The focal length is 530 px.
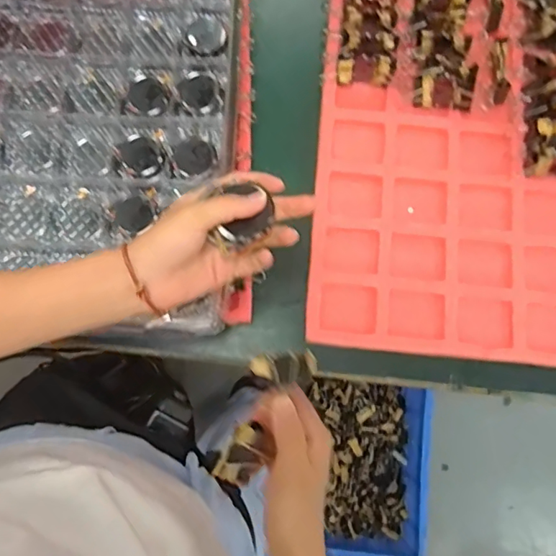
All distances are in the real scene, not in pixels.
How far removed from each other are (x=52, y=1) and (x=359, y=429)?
1.053 metres

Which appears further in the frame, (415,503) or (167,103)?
(415,503)

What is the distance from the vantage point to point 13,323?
1.159ft

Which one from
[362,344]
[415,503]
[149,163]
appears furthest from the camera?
[415,503]

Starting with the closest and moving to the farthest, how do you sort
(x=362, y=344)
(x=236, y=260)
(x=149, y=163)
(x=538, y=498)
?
(x=236, y=260), (x=149, y=163), (x=362, y=344), (x=538, y=498)

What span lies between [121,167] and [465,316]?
1.382 ft

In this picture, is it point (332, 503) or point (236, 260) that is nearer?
point (236, 260)

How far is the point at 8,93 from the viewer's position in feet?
1.818

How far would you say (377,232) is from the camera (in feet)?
2.069

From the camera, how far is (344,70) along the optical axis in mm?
644

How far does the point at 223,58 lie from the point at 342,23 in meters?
0.186

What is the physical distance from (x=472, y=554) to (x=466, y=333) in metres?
1.094

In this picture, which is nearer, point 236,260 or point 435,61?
point 236,260

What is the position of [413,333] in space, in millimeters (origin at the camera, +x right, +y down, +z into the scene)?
(157, 63, 615)

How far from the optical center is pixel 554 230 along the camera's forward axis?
63.4 centimetres

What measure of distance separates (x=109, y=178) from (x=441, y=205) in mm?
386

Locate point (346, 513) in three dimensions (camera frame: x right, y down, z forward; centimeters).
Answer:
(15.9, 54.7, 125.5)

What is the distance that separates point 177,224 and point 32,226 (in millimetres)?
258

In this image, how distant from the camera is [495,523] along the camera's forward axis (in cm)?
144.6

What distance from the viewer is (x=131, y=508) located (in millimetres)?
386

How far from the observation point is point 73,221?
1.774ft

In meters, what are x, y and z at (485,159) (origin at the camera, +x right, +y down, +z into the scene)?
(0.254, -0.146, 0.643)

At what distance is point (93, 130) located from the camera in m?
0.558
